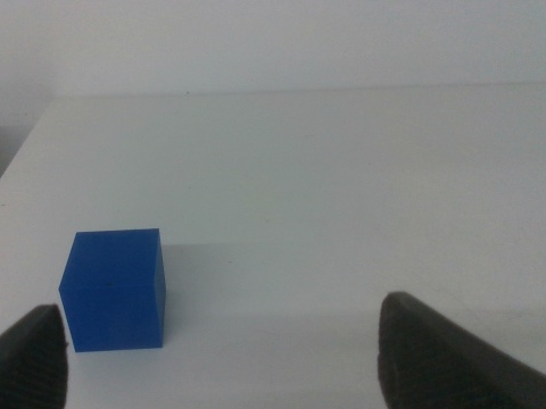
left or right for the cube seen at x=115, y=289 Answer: left
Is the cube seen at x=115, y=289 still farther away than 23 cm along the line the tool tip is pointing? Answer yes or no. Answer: No
